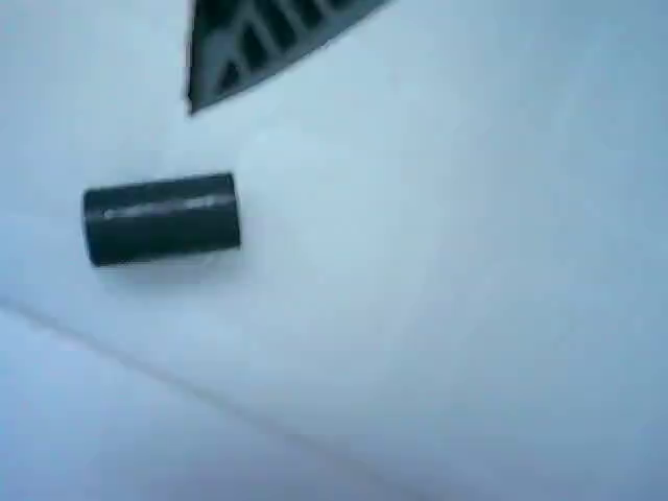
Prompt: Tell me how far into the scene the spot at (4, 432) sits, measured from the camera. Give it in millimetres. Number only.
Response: 243

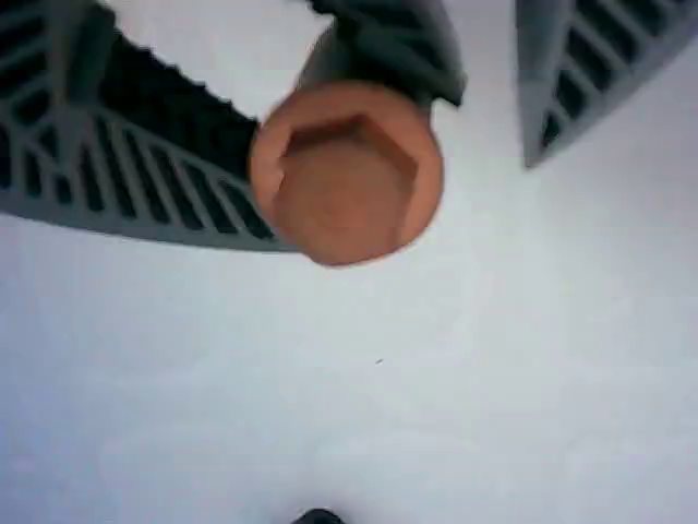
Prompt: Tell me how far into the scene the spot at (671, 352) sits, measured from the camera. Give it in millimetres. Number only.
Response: 240

